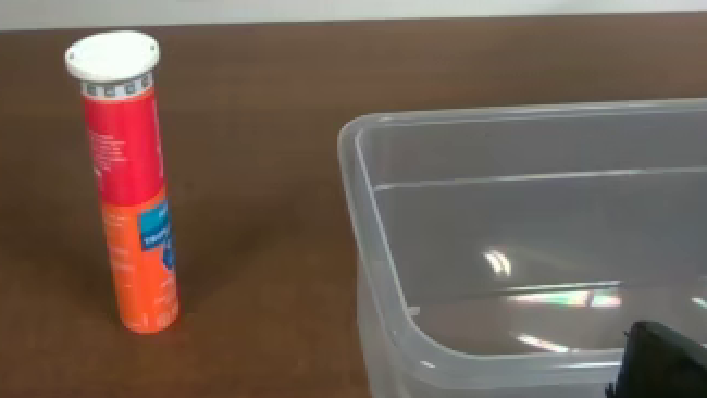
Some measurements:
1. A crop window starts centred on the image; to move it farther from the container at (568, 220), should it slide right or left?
Left
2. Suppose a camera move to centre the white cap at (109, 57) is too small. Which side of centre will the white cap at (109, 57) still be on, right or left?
Left
